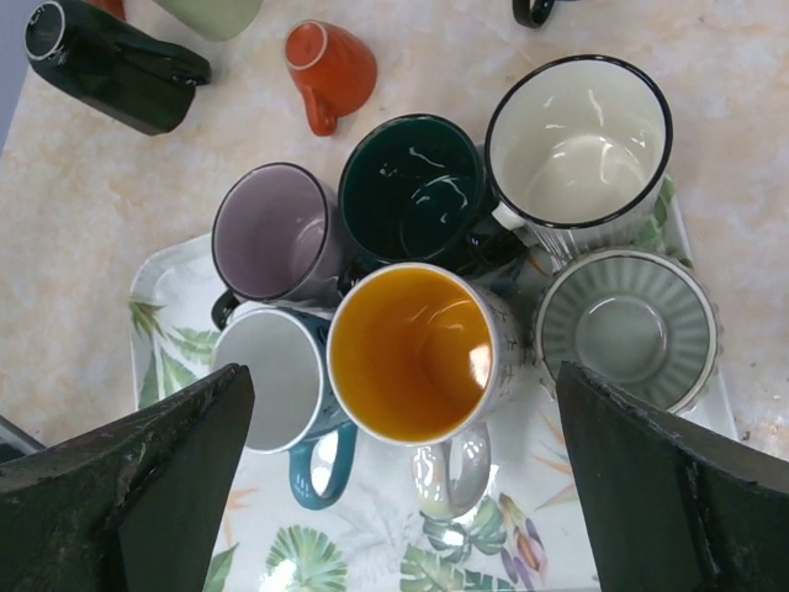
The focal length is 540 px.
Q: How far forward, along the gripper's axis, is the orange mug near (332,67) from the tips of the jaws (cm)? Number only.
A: 30.0
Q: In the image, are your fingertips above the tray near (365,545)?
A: Yes
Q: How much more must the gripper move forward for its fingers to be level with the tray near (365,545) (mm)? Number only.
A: 31
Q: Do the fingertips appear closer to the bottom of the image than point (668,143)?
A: Yes
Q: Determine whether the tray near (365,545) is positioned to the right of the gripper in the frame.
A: No
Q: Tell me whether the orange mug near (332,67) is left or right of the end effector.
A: left
